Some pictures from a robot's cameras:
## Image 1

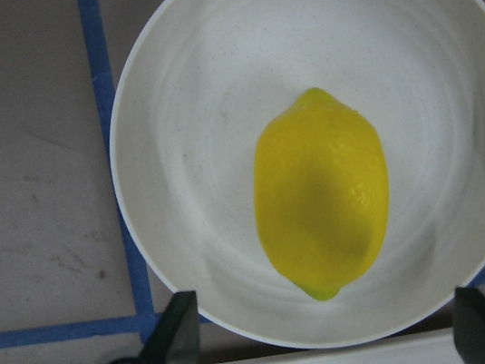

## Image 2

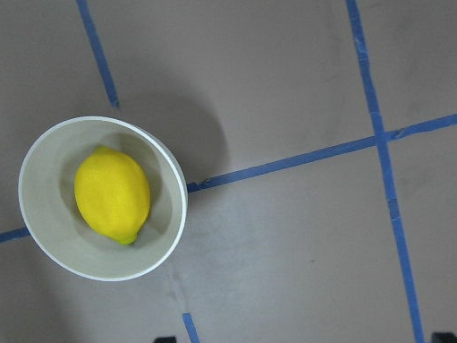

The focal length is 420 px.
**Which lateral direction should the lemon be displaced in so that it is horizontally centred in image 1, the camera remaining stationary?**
left

